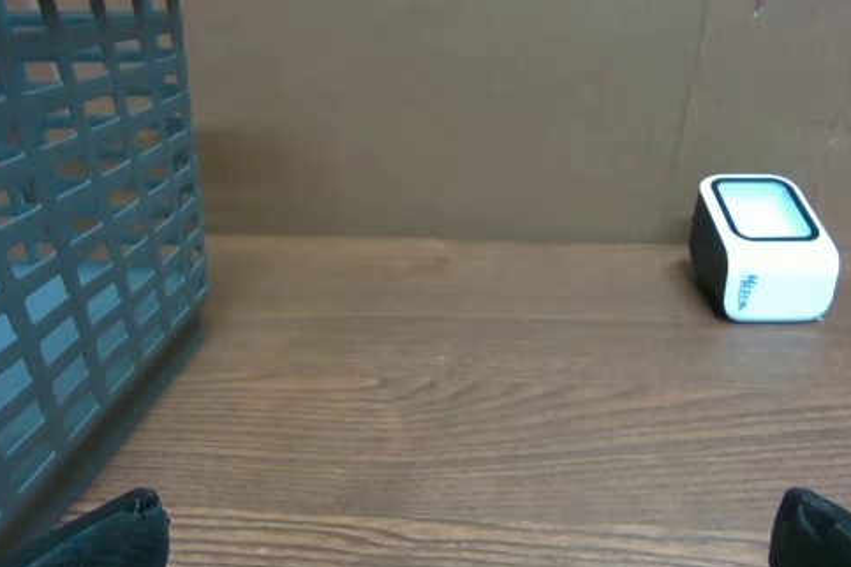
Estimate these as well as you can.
| the basket located at (53, 265) depth along approach from the gripper tips | 173 mm |
| the basket located at (53, 265) horizontal side vs hand | left |
